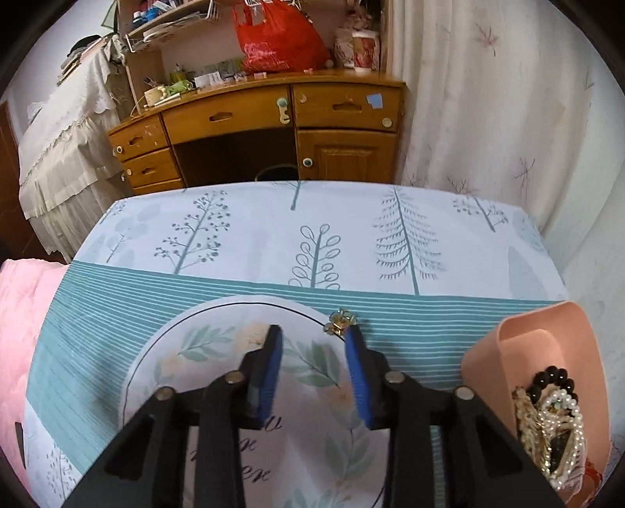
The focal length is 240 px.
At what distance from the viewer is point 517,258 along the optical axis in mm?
189

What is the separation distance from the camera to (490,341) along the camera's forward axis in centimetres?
10.6

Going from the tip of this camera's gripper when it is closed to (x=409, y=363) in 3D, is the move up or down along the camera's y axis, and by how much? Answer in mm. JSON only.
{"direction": "down", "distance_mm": 26}

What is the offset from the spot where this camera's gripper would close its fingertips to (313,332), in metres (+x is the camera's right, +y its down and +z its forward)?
(-0.001, 0.007, 0.031)

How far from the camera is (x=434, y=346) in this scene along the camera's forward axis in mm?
147

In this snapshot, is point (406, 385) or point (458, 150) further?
point (458, 150)

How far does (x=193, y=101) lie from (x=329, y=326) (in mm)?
862

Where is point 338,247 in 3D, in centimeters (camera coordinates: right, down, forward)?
(2.1, -1.8, 20.6)

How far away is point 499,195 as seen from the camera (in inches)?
13.07

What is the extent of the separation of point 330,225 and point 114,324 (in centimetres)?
23.3

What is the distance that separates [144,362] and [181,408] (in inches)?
4.86

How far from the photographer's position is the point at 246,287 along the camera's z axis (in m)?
0.18

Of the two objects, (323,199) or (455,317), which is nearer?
(455,317)

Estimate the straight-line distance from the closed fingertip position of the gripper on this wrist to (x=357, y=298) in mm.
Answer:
57

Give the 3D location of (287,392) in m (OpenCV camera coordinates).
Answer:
(-0.017, 0.077, 0.135)

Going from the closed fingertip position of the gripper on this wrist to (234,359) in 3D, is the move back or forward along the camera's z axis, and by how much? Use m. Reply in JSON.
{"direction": "forward", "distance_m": 0.020}

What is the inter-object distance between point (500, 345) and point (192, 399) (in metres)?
0.20

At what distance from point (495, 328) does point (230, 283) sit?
7.61 inches

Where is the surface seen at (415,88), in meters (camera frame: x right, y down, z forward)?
(0.292, -0.517, 0.495)

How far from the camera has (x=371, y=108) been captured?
23.78 inches

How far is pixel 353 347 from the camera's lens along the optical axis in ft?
0.32

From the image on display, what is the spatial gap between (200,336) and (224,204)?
15.9 cm

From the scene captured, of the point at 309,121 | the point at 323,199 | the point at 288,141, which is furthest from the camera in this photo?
the point at 288,141

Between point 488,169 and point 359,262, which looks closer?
point 359,262

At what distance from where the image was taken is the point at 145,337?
0.521 ft

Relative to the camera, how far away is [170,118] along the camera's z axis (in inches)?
24.89

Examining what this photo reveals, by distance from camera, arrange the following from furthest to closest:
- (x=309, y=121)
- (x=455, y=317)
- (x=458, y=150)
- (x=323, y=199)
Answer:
1. (x=309, y=121)
2. (x=458, y=150)
3. (x=323, y=199)
4. (x=455, y=317)
